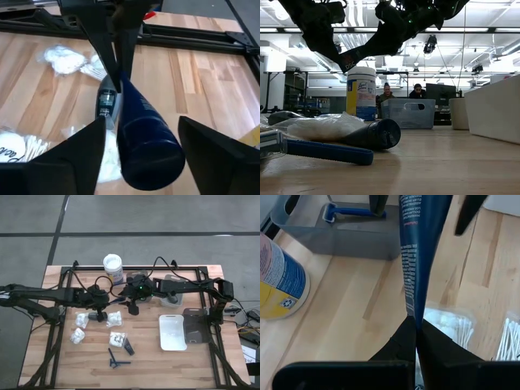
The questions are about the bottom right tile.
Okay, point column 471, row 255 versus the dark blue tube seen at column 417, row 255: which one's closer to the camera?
the dark blue tube seen at column 417, row 255
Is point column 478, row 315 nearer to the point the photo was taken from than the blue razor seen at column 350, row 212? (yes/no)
yes
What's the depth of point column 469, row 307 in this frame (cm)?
26.5 centimetres
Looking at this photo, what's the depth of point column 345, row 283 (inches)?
11.9 inches
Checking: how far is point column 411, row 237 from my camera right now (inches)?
3.5 inches
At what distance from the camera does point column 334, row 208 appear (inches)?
13.4 inches
